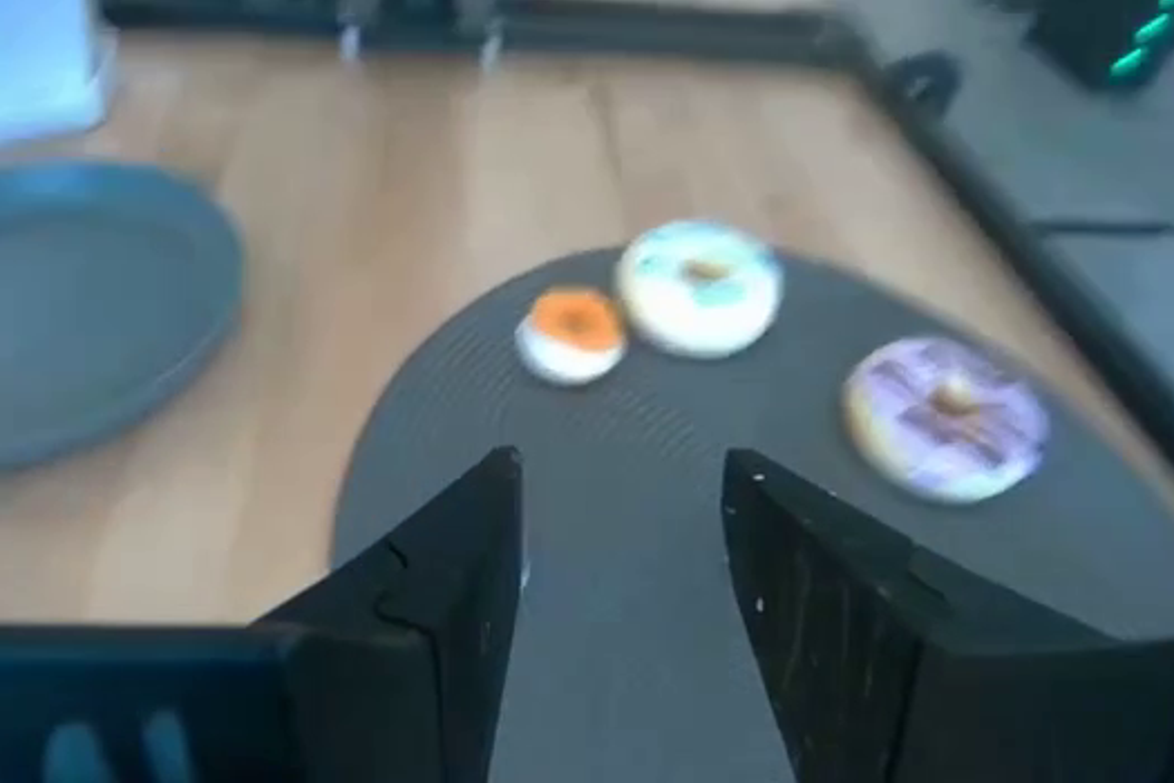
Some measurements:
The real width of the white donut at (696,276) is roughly 8 cm.
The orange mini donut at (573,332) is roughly 5 cm across.
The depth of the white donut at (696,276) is 36 cm.
